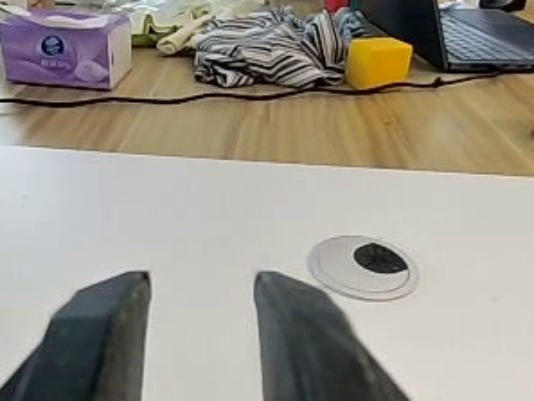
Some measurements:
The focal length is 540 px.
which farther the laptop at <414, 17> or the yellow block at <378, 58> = The laptop.
